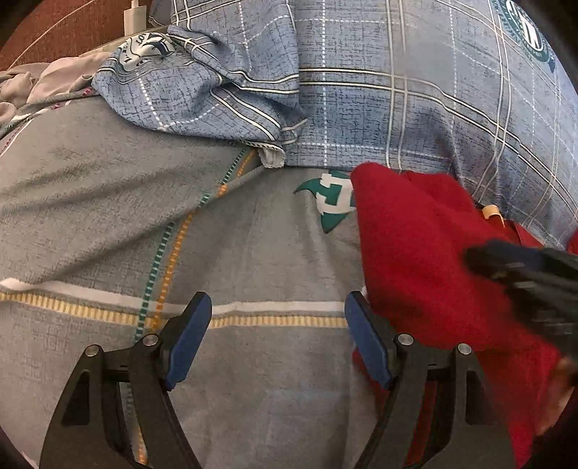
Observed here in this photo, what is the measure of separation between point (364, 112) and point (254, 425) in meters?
0.278

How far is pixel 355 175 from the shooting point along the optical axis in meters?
0.164

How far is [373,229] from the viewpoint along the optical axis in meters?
0.133

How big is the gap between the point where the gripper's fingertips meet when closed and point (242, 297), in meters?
0.028

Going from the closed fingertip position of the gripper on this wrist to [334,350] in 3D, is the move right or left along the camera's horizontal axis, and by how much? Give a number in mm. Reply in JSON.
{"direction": "right", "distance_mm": 32}

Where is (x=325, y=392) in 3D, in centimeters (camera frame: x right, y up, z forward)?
(2.5, -8.7, 10.0)

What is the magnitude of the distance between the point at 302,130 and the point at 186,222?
16.6 cm

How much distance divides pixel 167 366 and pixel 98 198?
0.323ft

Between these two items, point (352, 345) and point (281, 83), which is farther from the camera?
point (281, 83)

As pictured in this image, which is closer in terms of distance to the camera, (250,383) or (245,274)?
(250,383)

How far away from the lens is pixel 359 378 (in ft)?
0.334

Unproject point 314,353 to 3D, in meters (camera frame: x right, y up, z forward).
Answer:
(0.020, -0.068, 0.116)

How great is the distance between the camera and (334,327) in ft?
0.411

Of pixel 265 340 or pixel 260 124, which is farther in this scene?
pixel 260 124

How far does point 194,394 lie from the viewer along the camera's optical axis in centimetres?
9.8

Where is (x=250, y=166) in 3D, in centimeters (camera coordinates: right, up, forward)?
(-2.8, 6.6, 19.9)

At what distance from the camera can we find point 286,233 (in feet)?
0.574

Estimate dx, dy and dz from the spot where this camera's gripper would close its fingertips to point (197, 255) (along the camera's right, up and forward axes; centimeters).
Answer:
(-5.5, 2.3, 1.0)

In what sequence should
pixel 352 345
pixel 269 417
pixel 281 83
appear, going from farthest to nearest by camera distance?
1. pixel 281 83
2. pixel 352 345
3. pixel 269 417

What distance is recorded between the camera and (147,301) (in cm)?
10.4

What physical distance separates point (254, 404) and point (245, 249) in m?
0.109

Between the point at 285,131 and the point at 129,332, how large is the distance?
22.0cm

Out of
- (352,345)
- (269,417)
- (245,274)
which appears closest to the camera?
(269,417)

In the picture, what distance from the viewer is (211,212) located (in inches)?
6.01

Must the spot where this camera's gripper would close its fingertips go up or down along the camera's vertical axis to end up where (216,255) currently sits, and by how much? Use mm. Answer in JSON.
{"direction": "up", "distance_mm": 21}

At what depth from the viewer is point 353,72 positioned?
0.173 meters

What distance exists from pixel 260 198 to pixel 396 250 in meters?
0.127
